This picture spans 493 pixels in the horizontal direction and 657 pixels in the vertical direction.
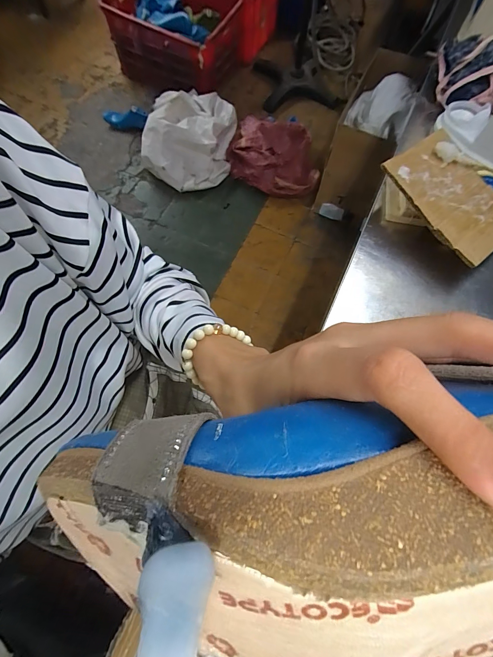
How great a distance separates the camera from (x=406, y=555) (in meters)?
0.075

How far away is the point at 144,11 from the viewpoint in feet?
5.105

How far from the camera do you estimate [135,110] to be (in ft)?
5.075

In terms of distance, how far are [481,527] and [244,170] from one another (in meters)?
1.664

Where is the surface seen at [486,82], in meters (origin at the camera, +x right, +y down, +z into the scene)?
(0.433, -0.444, 0.565)

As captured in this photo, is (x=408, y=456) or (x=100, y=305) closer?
(x=408, y=456)

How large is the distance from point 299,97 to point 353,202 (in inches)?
36.68

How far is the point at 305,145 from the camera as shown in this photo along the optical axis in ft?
5.020

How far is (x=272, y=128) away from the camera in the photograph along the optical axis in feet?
4.833

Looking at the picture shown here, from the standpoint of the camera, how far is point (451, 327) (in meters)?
0.111

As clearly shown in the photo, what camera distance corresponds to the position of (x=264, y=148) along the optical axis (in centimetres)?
148.0

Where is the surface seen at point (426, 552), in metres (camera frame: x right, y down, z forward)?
(0.044, 0.054, 0.076)

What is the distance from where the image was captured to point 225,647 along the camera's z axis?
9.9 centimetres

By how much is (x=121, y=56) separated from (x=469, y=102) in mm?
1839

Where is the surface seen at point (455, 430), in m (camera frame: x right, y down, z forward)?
(0.053, 0.026, 0.079)

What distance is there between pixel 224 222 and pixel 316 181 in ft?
1.635

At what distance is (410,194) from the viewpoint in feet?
1.464

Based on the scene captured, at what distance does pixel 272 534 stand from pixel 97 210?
227 mm

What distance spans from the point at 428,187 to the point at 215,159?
1.322 m

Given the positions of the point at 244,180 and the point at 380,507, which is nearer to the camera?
the point at 380,507

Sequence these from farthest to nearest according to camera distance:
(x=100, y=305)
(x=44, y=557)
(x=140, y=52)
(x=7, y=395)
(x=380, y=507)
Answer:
(x=140, y=52)
(x=44, y=557)
(x=100, y=305)
(x=7, y=395)
(x=380, y=507)

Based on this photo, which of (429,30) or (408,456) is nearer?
(408,456)

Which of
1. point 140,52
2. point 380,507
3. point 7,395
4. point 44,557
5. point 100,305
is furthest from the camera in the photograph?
point 140,52
